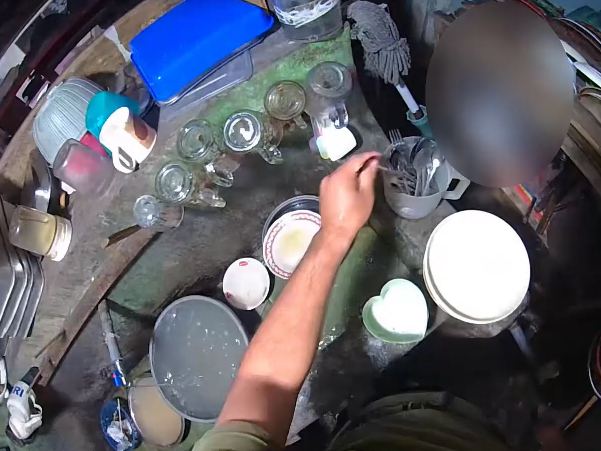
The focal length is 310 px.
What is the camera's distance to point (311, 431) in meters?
0.705

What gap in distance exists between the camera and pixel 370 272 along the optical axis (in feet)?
3.008

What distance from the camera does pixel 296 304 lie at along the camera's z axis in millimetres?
384

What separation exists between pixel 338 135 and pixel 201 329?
66.1cm

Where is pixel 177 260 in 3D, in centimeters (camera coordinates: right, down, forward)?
(-34.4, 8.6, 80.0)

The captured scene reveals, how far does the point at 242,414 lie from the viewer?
0.278 metres

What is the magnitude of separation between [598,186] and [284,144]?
2.677 ft

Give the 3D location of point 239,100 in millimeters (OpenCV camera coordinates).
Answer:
(-122, -234, 538)

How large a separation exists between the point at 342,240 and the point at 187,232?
1.560 feet

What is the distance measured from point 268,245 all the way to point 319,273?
49.3 centimetres

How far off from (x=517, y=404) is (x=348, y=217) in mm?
1538

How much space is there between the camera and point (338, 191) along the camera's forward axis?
42.2 centimetres

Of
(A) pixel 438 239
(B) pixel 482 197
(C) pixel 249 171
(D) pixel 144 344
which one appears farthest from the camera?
(B) pixel 482 197

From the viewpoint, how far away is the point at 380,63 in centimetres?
60.6

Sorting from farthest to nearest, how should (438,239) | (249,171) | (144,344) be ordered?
1. (144,344)
2. (249,171)
3. (438,239)

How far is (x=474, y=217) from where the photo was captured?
53.5 cm

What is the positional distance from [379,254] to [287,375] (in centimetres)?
64.0

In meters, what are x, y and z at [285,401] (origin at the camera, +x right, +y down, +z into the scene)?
(-0.026, 0.208, 0.327)

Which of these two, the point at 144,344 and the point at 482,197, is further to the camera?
the point at 482,197

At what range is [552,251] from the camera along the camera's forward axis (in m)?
0.998

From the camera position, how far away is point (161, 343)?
0.860 meters
